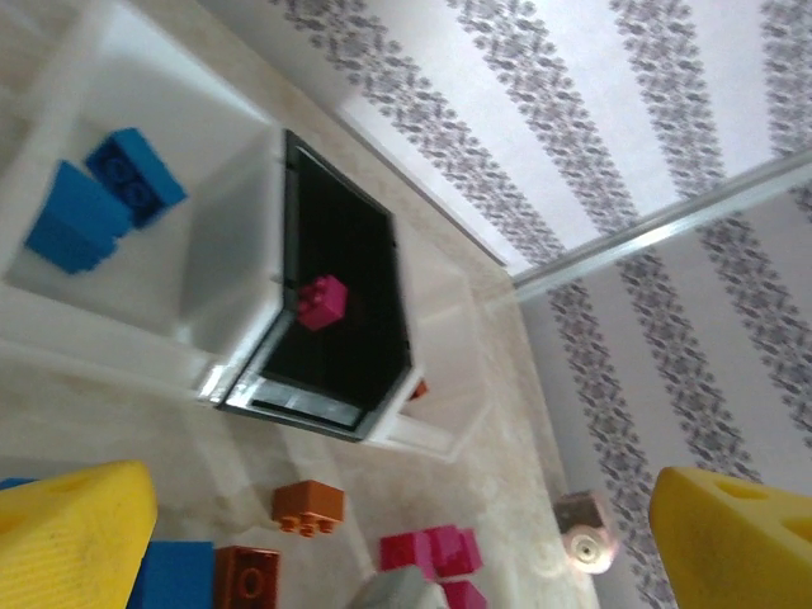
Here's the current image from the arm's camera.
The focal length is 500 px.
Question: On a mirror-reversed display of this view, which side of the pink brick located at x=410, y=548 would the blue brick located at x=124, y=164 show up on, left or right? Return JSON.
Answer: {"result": "right"}

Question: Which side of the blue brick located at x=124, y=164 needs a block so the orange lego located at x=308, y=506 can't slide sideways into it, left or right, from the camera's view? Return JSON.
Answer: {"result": "right"}

